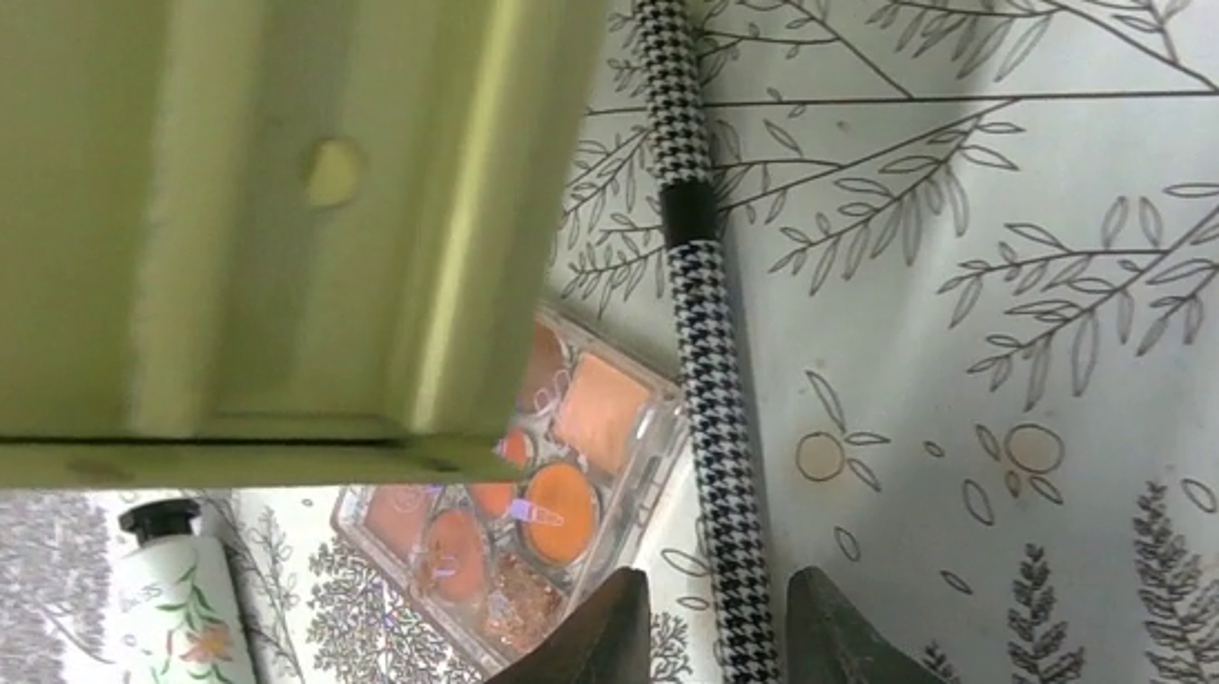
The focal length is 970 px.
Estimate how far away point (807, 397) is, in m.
0.155
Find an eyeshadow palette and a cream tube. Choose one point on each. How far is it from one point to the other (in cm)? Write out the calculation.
Eyeshadow palette: at (493, 551), depth ≈ 18.8 cm
Cream tube: at (179, 607), depth ≈ 23.2 cm
Gap in the image plane ≈ 8.9 cm
Depth gap = 23.2 - 18.8 = 4.4 cm
Distance = sqrt(gap in the image plane^2 + depth gap^2) = sqrt(8.9^2 + 4.4^2) = 9.9 cm
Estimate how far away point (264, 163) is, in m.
0.061
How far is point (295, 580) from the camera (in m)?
0.234
